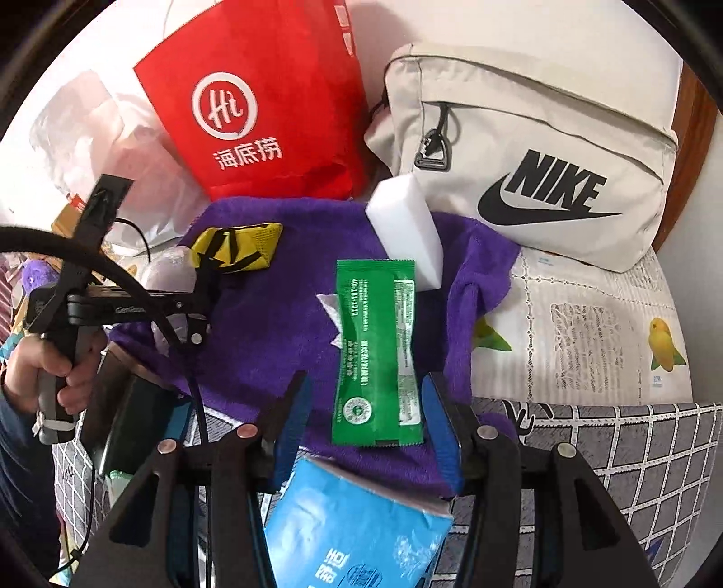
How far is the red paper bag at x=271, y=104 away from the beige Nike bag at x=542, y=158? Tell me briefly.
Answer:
Just about 9.7 inches.
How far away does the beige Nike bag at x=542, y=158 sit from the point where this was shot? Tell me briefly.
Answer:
Somewhere near 6.7 inches.
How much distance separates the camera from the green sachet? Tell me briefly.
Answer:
Roughly 6.9 inches.
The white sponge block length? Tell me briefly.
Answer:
3.5 inches.
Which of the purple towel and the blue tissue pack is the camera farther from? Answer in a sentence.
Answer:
That's the purple towel.
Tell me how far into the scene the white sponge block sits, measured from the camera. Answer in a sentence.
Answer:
That's 6.9 inches.
